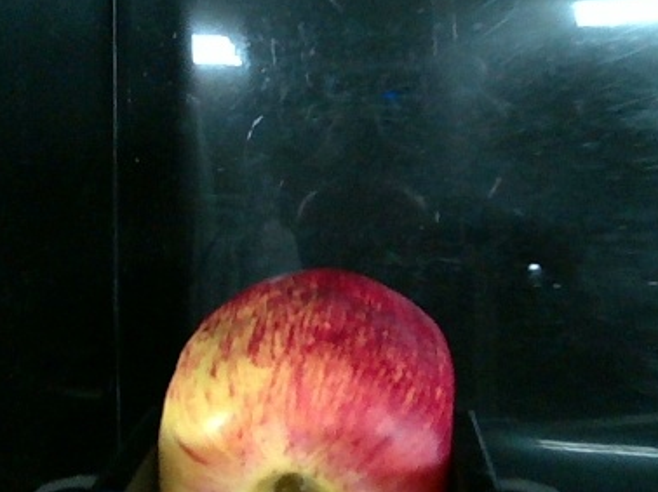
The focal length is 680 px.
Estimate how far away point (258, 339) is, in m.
0.14
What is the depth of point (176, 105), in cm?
23.2
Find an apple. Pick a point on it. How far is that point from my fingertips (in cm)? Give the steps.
Where the fingertips would meet: at (309, 463), depth ≈ 16.4 cm
Apple: at (308, 445), depth ≈ 12.5 cm
Forward = object depth − fingertip depth = 12.5 − 16.4 = -3.9 cm
Right of the fingertips ≈ 0.2 cm
Down from the fingertips ≈ -1.8 cm
Total distance = √(forward² + right² + down²) = √((-3.9)² + 0.2² + (-1.8)²) = 4.3 cm
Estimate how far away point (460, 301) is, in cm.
23.9
